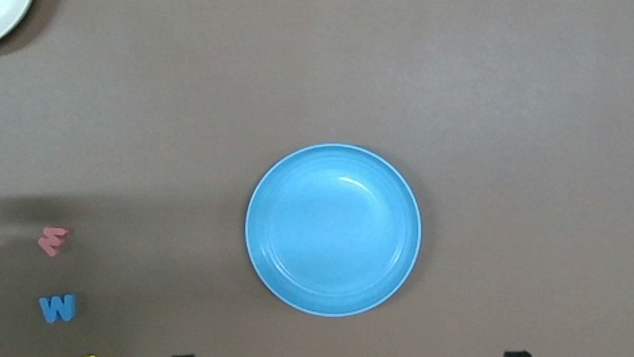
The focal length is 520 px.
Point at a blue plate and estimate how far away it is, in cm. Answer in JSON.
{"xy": [334, 228], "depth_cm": 60.4}
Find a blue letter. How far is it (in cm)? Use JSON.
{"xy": [54, 306], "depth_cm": 60.6}
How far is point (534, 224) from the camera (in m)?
0.61
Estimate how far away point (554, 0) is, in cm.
59.6
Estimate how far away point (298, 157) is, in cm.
58.8
